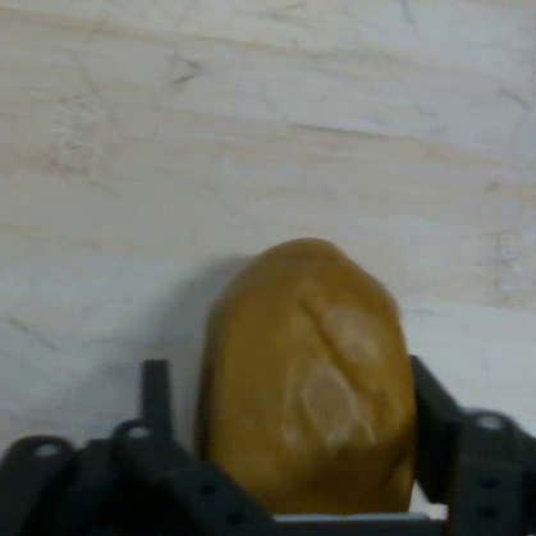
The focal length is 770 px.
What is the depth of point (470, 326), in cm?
20.9
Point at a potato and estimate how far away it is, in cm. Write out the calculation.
Position in the image: (306, 370)
Endpoints: (201, 376), (412, 376)
Apparent span = 412 - 201 = 211 px
Physical span ~ 4.6 cm
Depth = focal length * physical span / apparent span = 770 * 4.6 / 211 = 16.8 cm
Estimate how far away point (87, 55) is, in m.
0.216
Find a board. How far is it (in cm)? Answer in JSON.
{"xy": [0, 191], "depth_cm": 20.8}
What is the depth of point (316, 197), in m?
0.214
